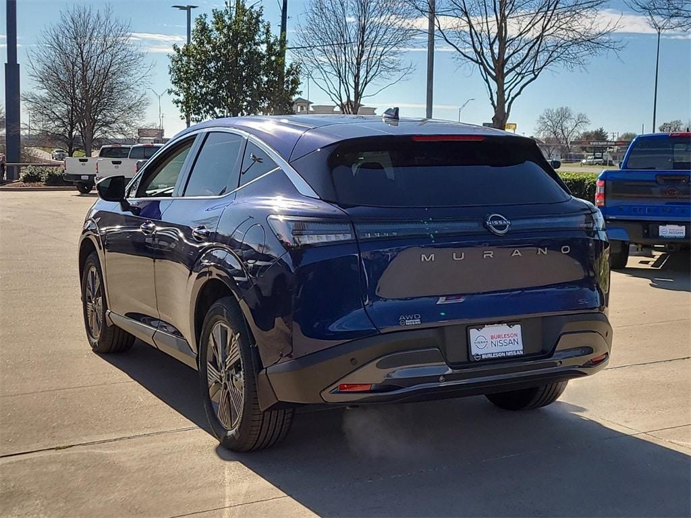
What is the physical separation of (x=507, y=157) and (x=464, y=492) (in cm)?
177

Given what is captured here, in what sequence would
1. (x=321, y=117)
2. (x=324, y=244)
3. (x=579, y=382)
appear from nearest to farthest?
(x=324, y=244), (x=321, y=117), (x=579, y=382)

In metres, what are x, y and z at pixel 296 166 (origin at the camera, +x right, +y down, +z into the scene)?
(-0.25, -0.47, 4.25)

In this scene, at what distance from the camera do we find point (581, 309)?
4.27 m

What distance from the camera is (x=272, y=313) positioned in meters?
3.94

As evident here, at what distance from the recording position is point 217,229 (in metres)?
4.52

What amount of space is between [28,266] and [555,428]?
8535 millimetres

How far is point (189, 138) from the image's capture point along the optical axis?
564 centimetres

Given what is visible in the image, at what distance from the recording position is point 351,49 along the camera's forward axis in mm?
24516

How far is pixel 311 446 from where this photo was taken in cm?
459

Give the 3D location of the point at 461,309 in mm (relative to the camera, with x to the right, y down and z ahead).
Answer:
(550, 241, 3928)

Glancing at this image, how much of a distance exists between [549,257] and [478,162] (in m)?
0.63

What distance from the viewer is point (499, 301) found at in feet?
13.2

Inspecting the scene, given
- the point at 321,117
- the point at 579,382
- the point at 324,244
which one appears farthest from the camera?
the point at 579,382

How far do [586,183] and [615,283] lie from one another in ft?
27.3

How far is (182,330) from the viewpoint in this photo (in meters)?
5.00

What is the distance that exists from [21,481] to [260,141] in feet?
7.10

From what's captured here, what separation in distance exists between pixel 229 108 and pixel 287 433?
76.8 ft

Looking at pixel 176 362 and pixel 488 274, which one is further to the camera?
pixel 176 362

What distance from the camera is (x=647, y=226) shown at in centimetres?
1116

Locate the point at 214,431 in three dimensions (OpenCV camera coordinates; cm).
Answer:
(-72, 95, 458)

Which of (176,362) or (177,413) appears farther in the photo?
(176,362)

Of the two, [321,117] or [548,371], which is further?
[321,117]
